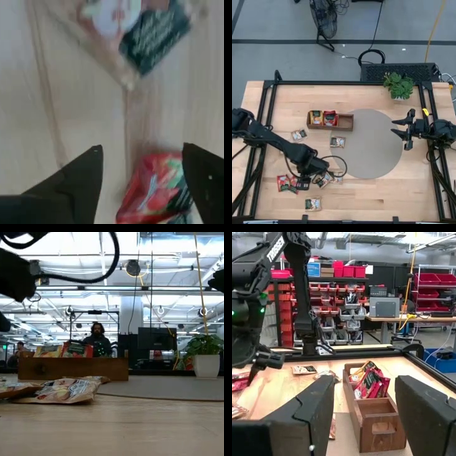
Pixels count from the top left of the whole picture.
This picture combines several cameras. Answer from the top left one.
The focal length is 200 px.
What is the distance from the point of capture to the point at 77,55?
112 millimetres

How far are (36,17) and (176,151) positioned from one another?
0.130 m

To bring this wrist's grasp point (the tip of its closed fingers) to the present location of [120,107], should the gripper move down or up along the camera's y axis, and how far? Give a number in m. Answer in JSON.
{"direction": "up", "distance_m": 0.023}

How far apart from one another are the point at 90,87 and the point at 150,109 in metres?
0.044

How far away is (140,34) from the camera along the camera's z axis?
115 millimetres

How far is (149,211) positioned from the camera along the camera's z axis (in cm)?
17.2

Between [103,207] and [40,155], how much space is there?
0.226 ft

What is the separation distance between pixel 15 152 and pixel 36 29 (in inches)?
2.87

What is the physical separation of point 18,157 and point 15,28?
0.074 metres

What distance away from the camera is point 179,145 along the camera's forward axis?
155 mm

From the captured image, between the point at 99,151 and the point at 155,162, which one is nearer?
the point at 99,151

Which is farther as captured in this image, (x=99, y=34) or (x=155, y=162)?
(x=155, y=162)

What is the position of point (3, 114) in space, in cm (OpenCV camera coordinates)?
(-6.0, 0.2, 11.5)

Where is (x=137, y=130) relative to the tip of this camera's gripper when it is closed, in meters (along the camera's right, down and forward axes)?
(0.002, -0.007, 0.032)

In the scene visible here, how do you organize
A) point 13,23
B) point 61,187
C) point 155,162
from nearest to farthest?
point 61,187
point 13,23
point 155,162

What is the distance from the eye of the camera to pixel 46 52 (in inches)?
4.24

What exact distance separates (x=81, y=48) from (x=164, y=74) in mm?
55

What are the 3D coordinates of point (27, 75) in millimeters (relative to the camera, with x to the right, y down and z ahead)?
(-45, -19, 110)

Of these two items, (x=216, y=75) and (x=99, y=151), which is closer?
(x=99, y=151)

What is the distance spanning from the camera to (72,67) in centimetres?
11.4

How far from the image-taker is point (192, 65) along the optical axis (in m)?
0.132

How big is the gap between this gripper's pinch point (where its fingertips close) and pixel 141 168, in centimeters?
5.3

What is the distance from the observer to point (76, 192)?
64 millimetres

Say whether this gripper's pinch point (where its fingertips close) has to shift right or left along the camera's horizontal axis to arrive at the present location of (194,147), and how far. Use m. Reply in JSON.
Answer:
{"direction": "right", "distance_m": 0.025}

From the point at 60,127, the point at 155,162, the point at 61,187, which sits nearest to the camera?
the point at 61,187

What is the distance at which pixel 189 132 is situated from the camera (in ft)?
0.501

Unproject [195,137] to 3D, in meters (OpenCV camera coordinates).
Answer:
(0.067, 0.021, 0.157)
